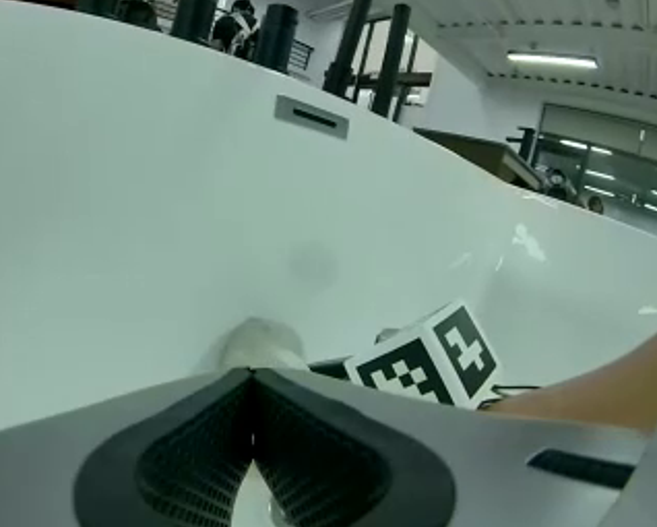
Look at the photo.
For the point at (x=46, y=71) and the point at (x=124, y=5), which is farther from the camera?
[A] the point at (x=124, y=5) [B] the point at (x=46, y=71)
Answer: A
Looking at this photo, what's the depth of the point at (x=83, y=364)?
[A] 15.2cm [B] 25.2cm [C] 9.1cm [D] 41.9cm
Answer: B
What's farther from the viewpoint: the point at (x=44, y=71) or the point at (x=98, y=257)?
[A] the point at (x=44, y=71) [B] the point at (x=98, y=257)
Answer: B
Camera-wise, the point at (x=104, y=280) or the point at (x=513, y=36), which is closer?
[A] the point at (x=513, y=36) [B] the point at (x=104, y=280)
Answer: B
